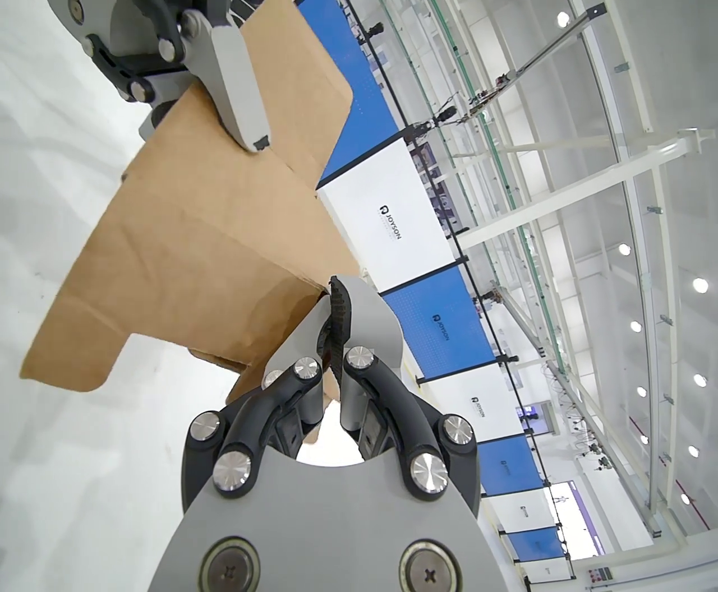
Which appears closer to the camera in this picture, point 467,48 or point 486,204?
point 467,48

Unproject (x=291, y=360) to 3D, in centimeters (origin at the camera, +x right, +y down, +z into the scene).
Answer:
(-1.7, 2.5, 9.4)

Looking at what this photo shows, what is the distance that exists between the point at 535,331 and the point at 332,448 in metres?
5.775

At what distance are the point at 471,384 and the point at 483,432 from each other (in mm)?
751

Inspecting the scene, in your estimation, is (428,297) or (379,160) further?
(428,297)

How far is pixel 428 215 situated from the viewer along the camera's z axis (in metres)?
2.591

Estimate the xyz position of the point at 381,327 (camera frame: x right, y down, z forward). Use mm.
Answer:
(15, 15, 100)

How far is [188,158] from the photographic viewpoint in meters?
0.106

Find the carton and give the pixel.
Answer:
(196, 241)

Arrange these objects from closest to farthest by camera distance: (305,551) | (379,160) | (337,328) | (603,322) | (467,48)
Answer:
1. (305,551)
2. (337,328)
3. (379,160)
4. (467,48)
5. (603,322)

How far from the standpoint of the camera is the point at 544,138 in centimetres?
381.3

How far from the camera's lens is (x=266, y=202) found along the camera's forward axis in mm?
130

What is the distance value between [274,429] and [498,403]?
3957 millimetres

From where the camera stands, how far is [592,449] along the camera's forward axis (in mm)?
4956

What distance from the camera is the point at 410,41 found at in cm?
370.0

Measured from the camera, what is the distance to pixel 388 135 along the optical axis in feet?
7.797

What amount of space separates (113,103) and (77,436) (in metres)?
0.341

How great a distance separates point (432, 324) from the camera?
306.1 cm
